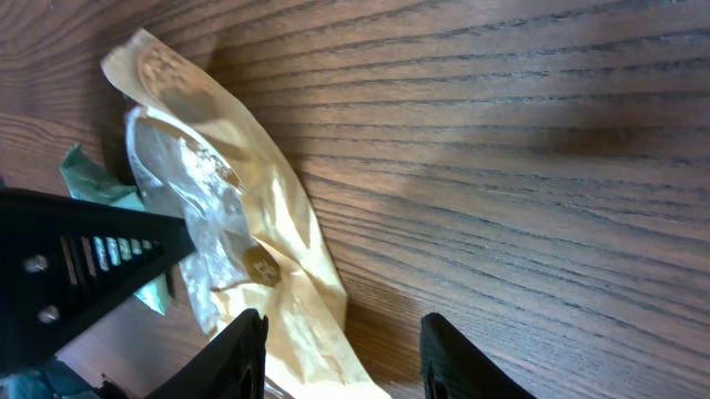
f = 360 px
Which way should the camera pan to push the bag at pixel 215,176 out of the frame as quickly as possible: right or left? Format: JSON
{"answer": "right"}
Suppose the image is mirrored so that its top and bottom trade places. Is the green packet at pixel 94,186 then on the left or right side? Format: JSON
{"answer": "left"}
